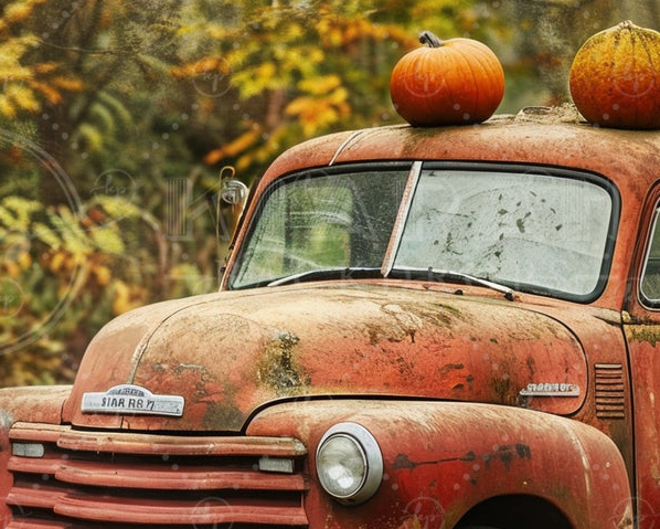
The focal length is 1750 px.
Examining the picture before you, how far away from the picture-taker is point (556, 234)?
21.6 feet

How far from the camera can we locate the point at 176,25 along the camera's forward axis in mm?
12723

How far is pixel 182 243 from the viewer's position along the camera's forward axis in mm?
12178

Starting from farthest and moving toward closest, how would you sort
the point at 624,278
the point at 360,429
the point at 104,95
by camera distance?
the point at 104,95 → the point at 624,278 → the point at 360,429

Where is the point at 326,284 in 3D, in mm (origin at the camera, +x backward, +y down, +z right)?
(-6571, 74, -15)

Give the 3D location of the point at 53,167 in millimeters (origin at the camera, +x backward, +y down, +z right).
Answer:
(-12009, -672, -1912)

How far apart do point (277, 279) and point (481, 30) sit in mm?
6246

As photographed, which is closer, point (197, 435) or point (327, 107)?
point (197, 435)

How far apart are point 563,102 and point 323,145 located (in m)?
1.12

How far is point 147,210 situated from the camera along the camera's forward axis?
40.3 feet

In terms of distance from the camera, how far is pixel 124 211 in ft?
39.8

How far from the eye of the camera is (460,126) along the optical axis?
6943 millimetres

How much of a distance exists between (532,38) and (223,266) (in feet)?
20.1

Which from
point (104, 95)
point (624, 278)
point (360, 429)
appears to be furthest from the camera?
point (104, 95)

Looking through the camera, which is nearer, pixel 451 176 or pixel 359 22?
pixel 451 176

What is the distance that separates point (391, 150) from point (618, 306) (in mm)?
1104

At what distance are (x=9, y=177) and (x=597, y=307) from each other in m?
6.24

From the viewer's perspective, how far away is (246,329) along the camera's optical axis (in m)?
5.76

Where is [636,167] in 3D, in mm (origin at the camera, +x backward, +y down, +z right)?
(-6635, -365, 1145)

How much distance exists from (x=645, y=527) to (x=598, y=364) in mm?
642

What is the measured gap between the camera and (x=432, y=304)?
608 cm

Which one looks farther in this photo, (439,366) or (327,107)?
(327,107)

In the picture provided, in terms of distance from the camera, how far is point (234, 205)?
7350mm
